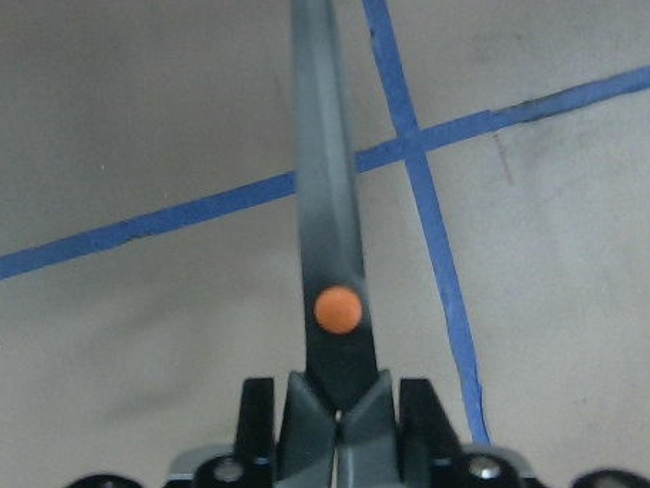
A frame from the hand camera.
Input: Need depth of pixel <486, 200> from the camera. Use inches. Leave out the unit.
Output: 12.1
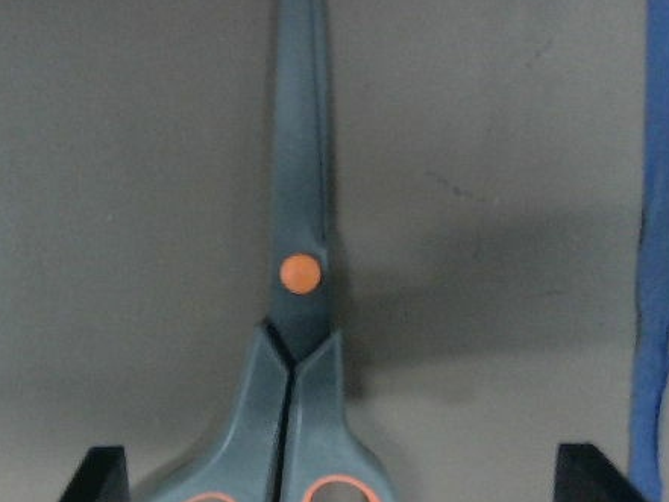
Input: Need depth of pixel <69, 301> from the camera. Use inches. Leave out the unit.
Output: 7.1
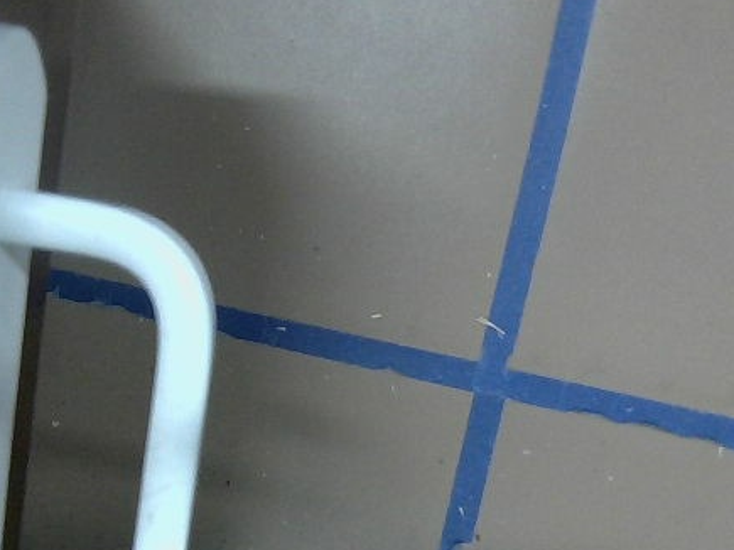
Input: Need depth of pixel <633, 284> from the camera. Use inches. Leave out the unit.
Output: 9.6
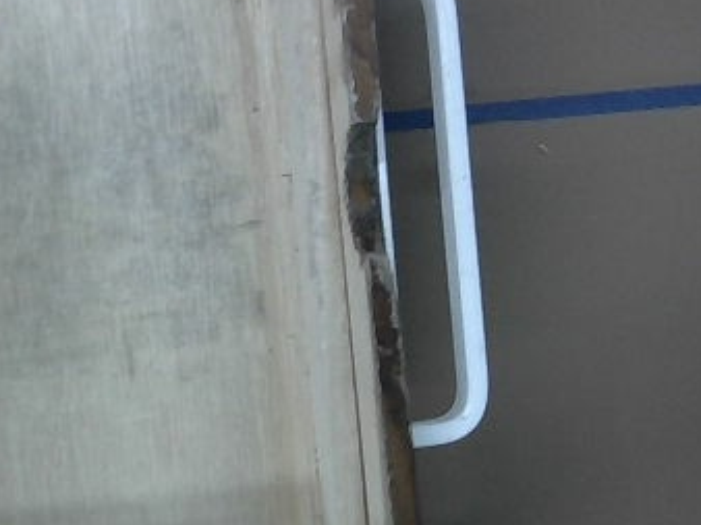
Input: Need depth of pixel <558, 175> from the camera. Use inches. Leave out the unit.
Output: 18.2
